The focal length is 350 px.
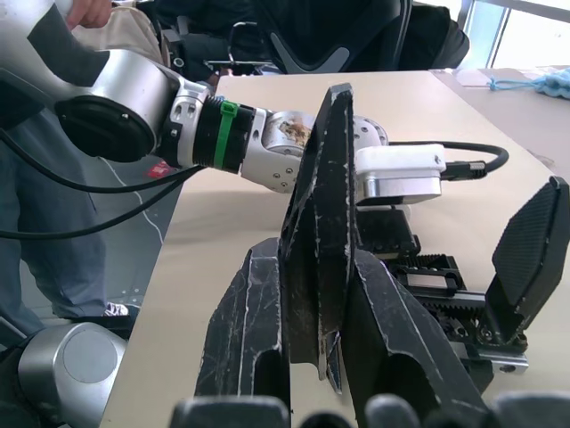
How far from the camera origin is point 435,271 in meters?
0.19

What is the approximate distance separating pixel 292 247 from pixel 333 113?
1.14 inches

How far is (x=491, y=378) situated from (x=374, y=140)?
0.573 feet

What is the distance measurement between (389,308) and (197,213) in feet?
0.93

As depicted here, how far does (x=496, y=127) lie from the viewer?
1.488ft

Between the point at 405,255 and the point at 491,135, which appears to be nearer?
the point at 405,255

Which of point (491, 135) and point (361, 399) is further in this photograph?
point (491, 135)

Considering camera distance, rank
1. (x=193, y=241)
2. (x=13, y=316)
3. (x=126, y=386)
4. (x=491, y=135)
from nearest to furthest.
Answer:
(x=126, y=386) < (x=193, y=241) < (x=491, y=135) < (x=13, y=316)

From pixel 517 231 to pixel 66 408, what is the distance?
0.37m

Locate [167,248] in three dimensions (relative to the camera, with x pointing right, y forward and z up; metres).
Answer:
(-0.101, 0.296, -0.028)

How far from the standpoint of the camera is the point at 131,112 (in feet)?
0.77

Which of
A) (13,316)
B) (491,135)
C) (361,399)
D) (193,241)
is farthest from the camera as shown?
(13,316)

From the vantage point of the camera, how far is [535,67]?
66.1 cm

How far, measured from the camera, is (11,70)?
219 millimetres

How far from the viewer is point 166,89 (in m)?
0.26

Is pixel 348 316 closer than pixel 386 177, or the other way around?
pixel 348 316

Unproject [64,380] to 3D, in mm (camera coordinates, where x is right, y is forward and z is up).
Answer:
(-199, 308, -146)

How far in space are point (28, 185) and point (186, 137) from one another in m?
0.66

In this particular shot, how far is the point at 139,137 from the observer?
246mm

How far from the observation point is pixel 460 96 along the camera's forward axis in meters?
0.55

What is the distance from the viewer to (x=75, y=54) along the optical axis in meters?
0.23

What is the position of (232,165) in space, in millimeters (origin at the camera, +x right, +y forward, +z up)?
(-42, 272, 39)

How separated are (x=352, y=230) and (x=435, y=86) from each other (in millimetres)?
604
